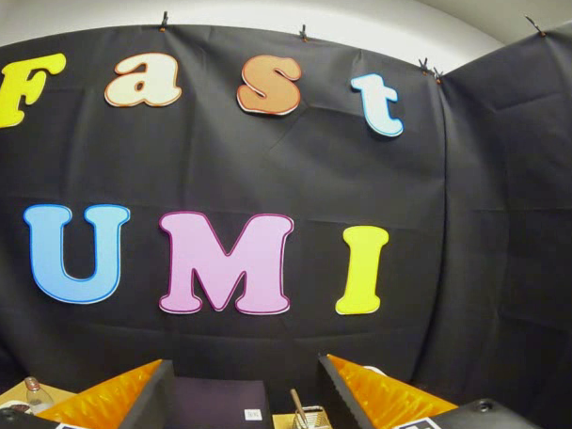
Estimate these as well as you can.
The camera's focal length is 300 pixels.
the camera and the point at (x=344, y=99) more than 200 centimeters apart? No.
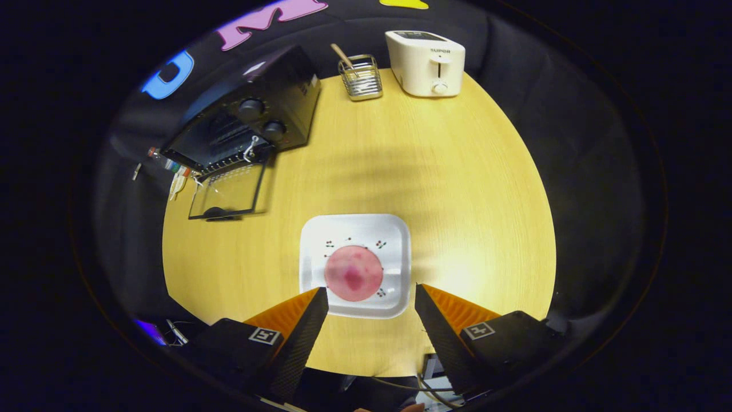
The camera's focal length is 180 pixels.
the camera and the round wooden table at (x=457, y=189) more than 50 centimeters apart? No.
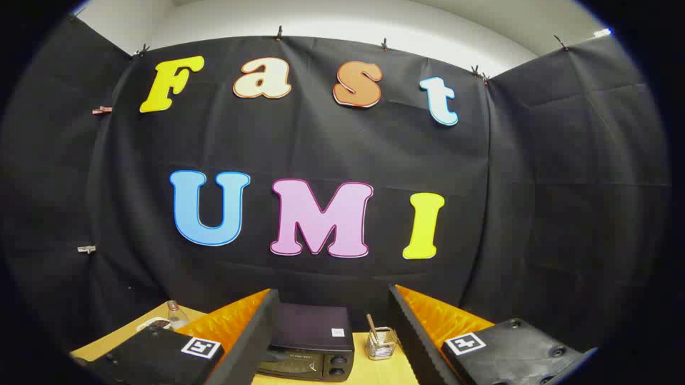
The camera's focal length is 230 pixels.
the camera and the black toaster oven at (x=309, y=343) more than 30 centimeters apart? Yes.
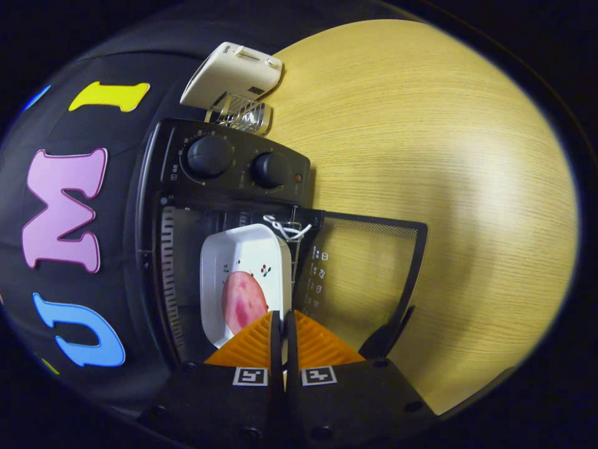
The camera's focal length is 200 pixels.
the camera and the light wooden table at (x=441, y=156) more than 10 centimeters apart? Yes.
